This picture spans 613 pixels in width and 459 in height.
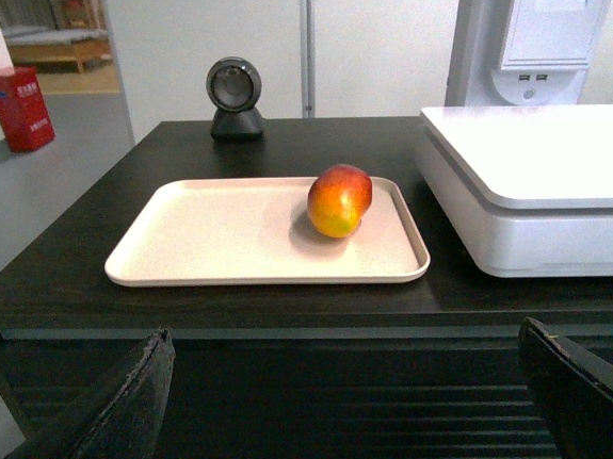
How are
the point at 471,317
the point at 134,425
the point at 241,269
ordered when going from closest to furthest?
the point at 134,425, the point at 471,317, the point at 241,269

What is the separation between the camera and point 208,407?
392 millimetres

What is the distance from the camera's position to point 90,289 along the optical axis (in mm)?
390

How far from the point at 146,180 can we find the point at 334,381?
40.6 cm

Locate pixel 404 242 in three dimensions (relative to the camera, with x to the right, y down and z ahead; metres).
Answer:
(0.101, 0.013, 0.442)

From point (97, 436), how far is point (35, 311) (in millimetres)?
357

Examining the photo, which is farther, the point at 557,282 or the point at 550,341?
the point at 557,282

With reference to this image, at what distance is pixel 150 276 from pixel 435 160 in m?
0.33

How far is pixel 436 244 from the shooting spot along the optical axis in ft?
1.43

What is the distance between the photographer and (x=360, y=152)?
2.258 feet

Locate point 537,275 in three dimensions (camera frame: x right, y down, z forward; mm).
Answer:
(193, 38, 354)

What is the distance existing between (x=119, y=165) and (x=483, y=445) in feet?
2.03

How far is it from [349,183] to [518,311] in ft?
0.65

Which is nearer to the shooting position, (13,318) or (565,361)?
(565,361)

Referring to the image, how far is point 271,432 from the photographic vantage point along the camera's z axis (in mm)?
405

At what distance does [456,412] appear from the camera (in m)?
0.39

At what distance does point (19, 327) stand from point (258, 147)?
1.484 feet

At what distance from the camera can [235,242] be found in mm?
454

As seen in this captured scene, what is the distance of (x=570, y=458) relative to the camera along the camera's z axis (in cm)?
8.3

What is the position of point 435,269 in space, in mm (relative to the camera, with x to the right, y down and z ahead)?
(121, 38, 401)

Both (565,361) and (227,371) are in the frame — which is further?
(227,371)

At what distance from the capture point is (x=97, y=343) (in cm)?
37.4

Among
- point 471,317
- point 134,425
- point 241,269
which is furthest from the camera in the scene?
point 241,269
